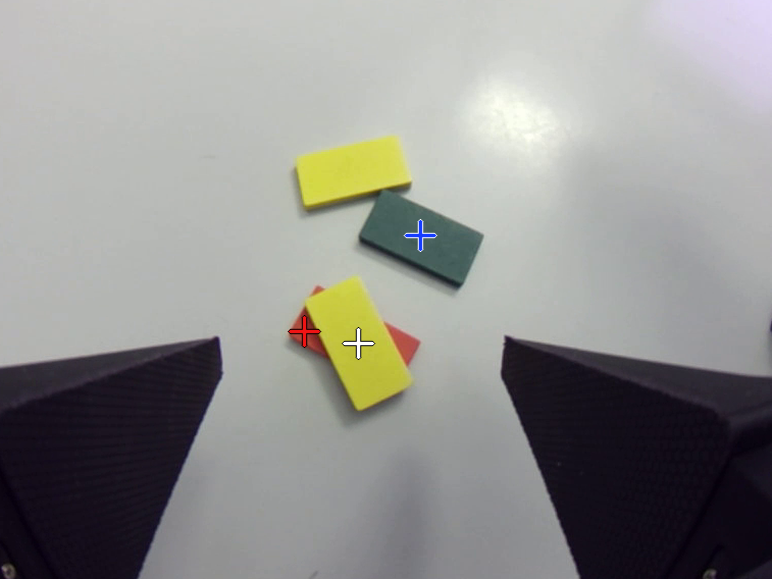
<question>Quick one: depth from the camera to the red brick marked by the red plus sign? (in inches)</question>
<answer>Close to 6.3 inches.</answer>
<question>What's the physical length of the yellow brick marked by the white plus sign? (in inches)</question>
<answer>Estimated 1.6 inches.</answer>
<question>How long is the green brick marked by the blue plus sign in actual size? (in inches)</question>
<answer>I'd say 1.6 inches.</answer>
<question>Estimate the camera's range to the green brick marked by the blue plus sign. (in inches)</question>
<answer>About 6.6 inches from the camera.</answer>
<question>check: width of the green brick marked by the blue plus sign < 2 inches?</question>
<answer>Yes</answer>
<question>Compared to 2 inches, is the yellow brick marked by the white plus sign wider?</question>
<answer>No</answer>
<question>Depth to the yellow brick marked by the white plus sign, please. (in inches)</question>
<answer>Close to 6.0 inches.</answer>
